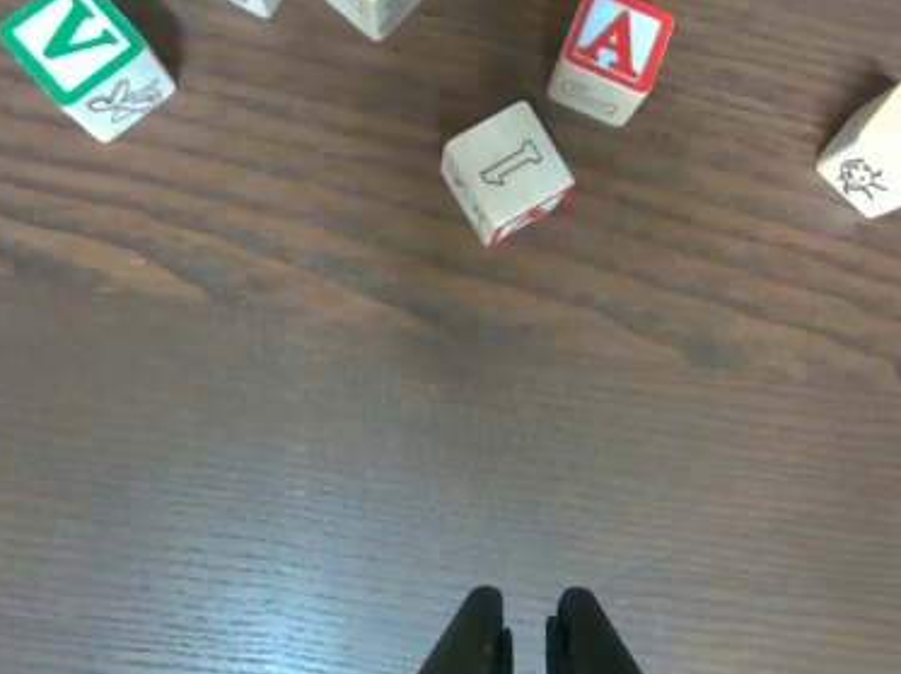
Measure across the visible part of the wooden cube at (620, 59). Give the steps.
True size: about 2.9 cm
Endpoints: (569, 38), (655, 74)
Apparent size = sqrt((655 - 569)^2 + (74 - 38)^2) = 93 px
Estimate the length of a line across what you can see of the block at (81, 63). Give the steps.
True size: about 3.0 cm
Endpoints: (48, 92), (128, 23)
Apparent size = sqrt((128 - 48)^2 + (92 - 23)^2) = 106 px
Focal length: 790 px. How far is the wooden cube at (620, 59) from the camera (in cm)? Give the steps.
Distance from the camera = focal length * true size / apparent size = 790 * 2.9 / 93 = 24.6 cm
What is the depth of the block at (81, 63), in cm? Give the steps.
Distance from the camera = focal length * true size / apparent size = 790 * 3.0 / 106 = 22.4 cm
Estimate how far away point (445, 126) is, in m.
0.265
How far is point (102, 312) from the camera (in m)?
0.246
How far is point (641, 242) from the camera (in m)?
0.272
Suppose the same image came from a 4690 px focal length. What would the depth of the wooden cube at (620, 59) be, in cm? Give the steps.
Distance from the camera = focal length * true size / apparent size = 4690 * 2.9 / 93 = 146.2 cm
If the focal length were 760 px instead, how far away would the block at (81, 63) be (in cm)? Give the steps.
Distance from the camera = focal length * true size / apparent size = 760 * 3.0 / 106 = 21.5 cm
